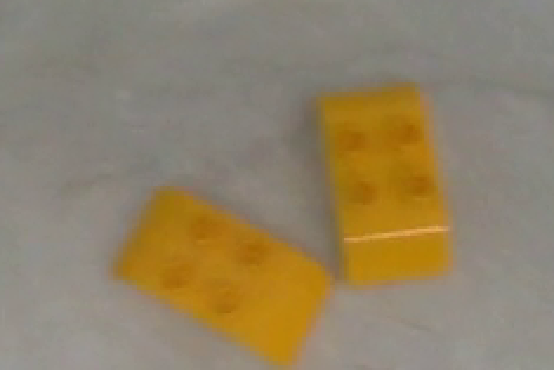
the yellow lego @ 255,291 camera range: 27.0 cm
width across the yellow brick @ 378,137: 3.1 cm
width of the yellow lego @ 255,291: 3.1 cm
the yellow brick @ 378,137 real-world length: 5.8 cm
